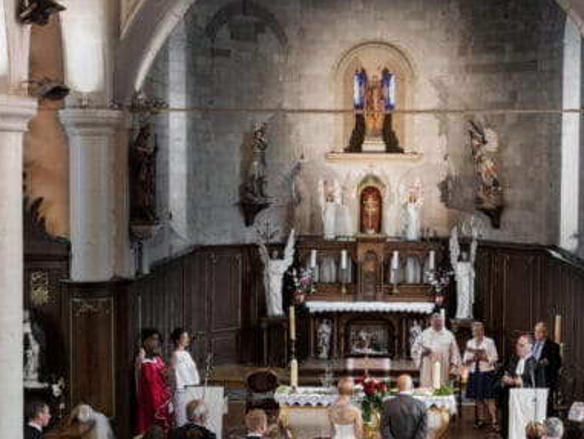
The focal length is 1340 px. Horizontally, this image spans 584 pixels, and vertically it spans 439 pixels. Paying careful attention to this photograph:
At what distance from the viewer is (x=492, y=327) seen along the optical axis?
2374 centimetres

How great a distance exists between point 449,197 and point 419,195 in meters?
0.80

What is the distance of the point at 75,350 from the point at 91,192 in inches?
79.6

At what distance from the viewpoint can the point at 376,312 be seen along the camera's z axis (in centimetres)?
2352

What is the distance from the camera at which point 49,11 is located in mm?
11981

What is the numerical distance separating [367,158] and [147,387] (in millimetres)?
10748

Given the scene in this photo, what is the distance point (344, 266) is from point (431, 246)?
1605 mm

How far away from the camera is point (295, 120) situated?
25.3 m

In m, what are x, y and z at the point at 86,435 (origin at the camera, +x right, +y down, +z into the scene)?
(-2.35, 2.47, 15.65)

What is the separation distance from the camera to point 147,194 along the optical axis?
18715 millimetres

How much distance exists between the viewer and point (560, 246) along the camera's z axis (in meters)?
22.0

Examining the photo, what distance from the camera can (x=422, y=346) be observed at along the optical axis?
17.9 m

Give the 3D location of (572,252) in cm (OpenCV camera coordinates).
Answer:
(453, 53, 2146)

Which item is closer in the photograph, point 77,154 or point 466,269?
point 77,154

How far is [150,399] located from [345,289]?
8807 millimetres

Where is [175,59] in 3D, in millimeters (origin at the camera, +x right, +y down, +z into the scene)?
(-1960, -2708, 22929)

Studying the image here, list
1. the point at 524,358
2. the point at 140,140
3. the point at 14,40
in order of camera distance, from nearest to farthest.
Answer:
the point at 14,40
the point at 524,358
the point at 140,140

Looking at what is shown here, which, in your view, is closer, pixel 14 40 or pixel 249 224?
pixel 14 40

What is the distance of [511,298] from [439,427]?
8.46 metres

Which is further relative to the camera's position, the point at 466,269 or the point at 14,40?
the point at 466,269

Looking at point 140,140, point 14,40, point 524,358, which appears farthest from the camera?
point 140,140

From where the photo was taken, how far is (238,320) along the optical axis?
24.2 m

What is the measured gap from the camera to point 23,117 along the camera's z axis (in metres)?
11.6
